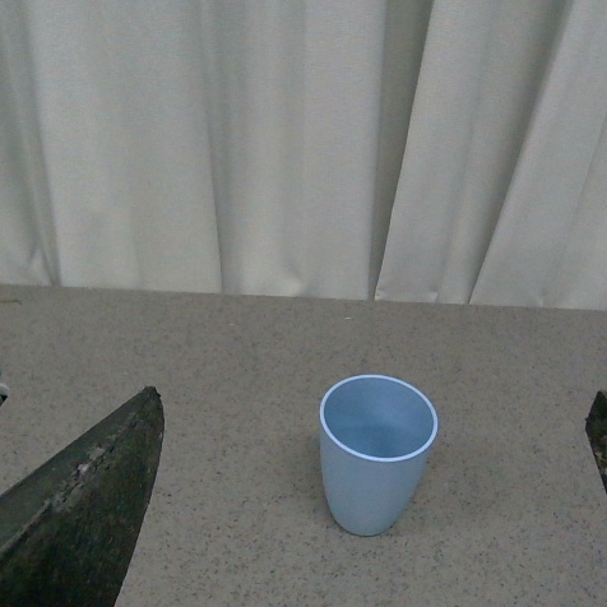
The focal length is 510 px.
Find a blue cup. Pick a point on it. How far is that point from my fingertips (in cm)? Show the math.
Where the fingertips would meet: at (376, 406), depth ≈ 10.2 cm
Blue cup: at (378, 420), depth ≈ 39.0 cm
Ahead = object depth - fingertip depth = 39.0 - 10.2 = 28.8 cm
Right of the fingertips ≈ 3.1 cm
Down from the fingertips ≈ 6.3 cm
Total distance = sqrt(ahead^2 + right^2 + down^2) = sqrt(28.8^2 + 3.1^2 + 6.3^2) = 29.6 cm
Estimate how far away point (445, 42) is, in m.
0.497
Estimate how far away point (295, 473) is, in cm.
42.5
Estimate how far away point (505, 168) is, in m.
0.587
